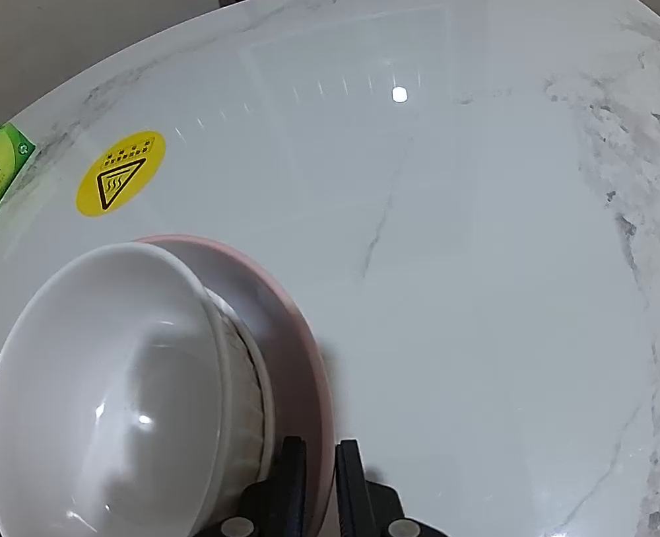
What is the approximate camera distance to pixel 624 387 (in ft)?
0.524

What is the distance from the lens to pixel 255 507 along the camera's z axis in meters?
0.079

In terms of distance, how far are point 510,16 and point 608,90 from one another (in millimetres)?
148

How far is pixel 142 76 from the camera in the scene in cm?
41.8

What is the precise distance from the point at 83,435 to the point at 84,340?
0.040 meters

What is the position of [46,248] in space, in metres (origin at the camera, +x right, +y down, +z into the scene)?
(-0.251, -0.030, 0.299)

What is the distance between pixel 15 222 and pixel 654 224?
561 mm

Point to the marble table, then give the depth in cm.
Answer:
(522, 279), 20.0 cm

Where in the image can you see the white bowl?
(105, 399)

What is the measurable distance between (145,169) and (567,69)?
377 millimetres

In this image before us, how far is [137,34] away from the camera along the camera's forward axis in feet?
3.045

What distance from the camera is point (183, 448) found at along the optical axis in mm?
138

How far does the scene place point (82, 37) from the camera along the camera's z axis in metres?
0.869

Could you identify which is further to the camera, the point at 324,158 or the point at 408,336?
the point at 324,158

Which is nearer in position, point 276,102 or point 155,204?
point 155,204

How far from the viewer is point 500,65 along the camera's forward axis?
0.980 ft

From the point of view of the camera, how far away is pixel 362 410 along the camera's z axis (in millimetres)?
182

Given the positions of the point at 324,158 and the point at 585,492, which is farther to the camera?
the point at 324,158

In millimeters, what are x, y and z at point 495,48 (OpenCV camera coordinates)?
(150, -210, 314)
